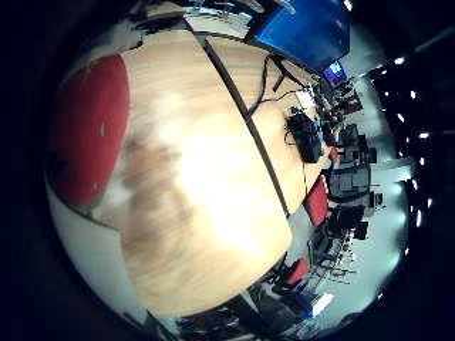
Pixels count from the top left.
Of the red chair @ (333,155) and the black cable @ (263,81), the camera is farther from the red chair.
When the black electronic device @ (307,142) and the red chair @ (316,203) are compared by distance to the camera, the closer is the black electronic device.
